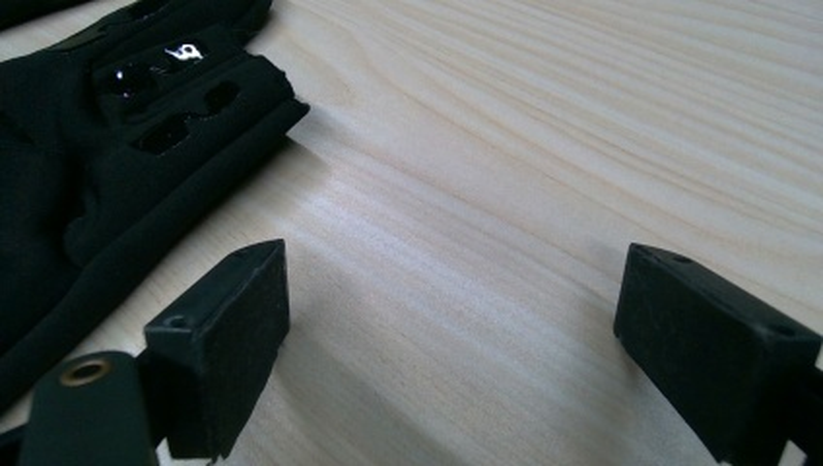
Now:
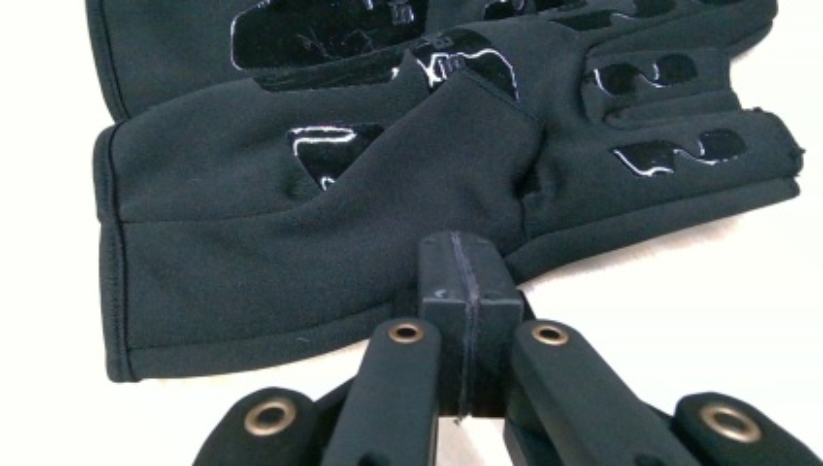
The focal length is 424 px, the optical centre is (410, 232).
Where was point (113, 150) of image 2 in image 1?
out of view
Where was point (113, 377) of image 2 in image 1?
out of view
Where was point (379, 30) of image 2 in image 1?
out of view
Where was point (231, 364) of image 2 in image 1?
out of view
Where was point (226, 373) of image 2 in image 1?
out of view
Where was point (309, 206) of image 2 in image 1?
out of view
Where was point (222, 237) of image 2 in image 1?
out of view
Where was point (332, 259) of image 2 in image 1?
out of view
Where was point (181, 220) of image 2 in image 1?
out of view
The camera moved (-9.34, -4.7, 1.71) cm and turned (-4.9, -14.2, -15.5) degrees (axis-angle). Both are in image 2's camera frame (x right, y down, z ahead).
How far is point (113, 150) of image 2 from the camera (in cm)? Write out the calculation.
In image 1: out of view, so can't triangulate
Estimated depth ~ 12.6 cm
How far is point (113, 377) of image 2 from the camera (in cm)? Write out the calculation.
In image 1: out of view, so can't triangulate
Estimated depth ~ 9.9 cm
